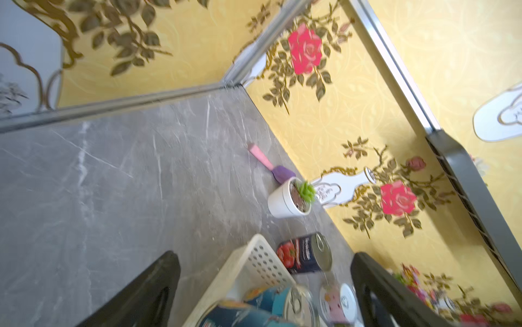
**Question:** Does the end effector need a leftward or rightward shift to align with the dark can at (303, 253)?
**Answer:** right

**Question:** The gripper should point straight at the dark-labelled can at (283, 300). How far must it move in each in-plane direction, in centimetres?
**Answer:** 3.2 right, 21.3 down

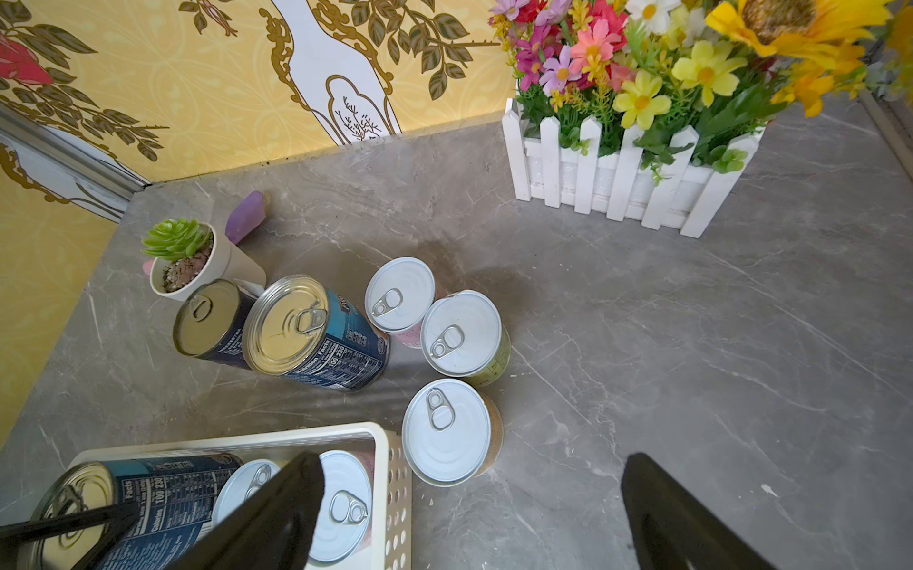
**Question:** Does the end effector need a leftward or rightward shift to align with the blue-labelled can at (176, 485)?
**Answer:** left

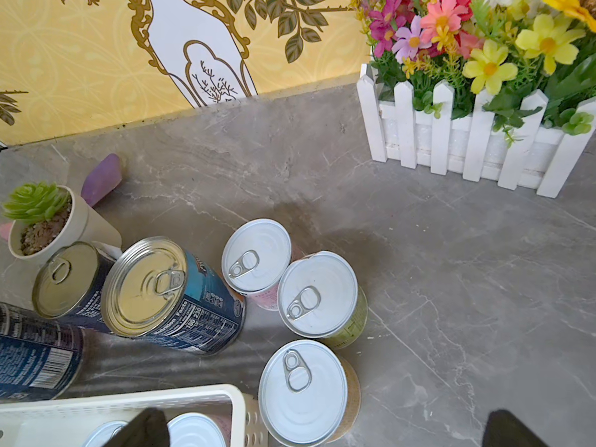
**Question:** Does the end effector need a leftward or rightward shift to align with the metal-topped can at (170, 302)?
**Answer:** left

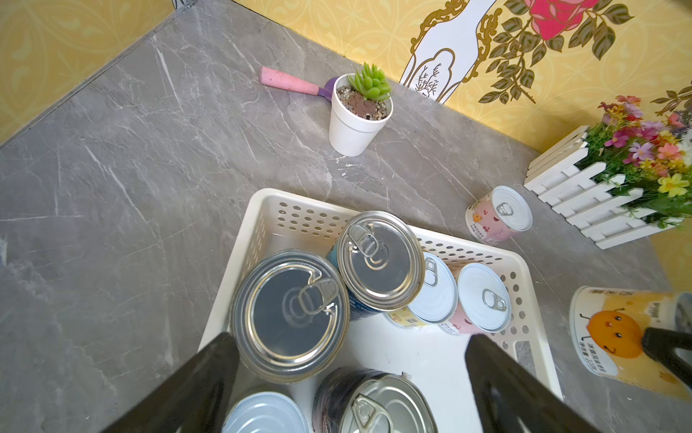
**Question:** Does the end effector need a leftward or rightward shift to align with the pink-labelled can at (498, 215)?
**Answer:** right

